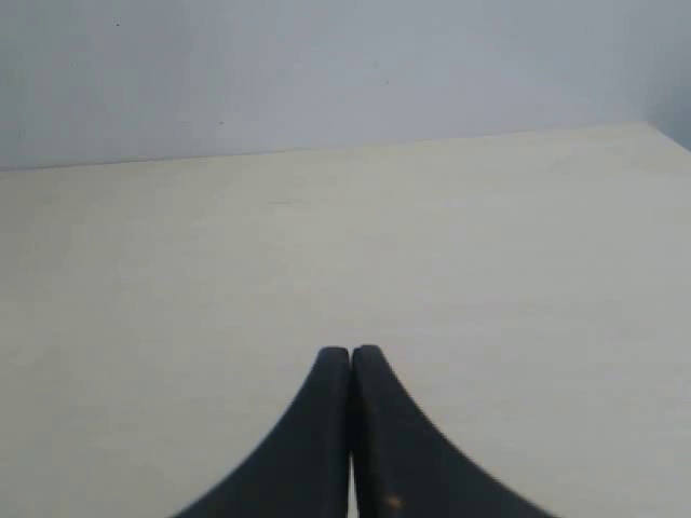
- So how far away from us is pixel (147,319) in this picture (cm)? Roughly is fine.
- 42 cm.
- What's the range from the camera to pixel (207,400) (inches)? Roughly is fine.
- 14 in.
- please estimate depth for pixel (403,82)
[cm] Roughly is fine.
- 64 cm.
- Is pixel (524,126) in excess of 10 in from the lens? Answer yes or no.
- Yes.
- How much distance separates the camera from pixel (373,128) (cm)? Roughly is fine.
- 67 cm.
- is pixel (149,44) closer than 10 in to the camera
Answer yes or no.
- No.
